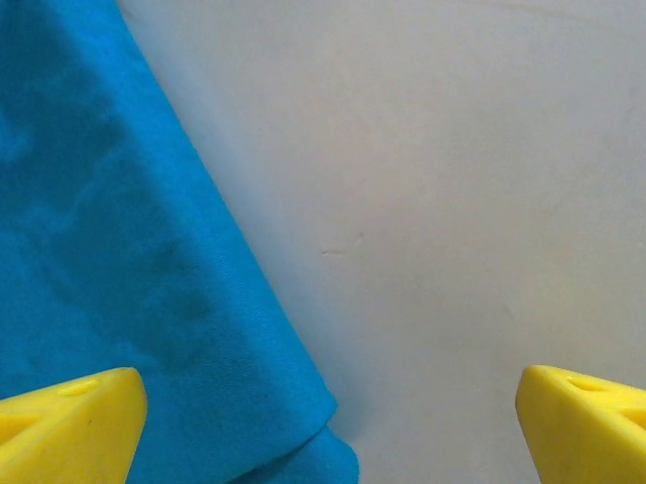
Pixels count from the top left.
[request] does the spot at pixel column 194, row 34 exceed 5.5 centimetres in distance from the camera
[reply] Yes
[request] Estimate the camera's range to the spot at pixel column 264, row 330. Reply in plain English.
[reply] In this image, the depth of the spot at pixel column 264, row 330 is roughly 11.5 centimetres.
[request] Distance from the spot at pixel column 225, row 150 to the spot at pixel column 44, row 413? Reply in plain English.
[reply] Straight-line distance, the spot at pixel column 44, row 413 to the spot at pixel column 225, row 150: 8.1 centimetres.
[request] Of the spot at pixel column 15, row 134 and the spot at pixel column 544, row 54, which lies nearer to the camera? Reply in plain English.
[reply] In this photo, of the spot at pixel column 15, row 134 and the spot at pixel column 544, row 54, the one closer to the camera is the spot at pixel column 544, row 54.
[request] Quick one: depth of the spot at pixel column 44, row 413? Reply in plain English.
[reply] The z-distance from the camera to the spot at pixel column 44, row 413 is 7.1 centimetres.
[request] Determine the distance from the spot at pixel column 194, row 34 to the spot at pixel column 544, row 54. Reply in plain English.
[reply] Measured point to point, the spot at pixel column 194, row 34 and the spot at pixel column 544, row 54 are 9.6 centimetres apart.
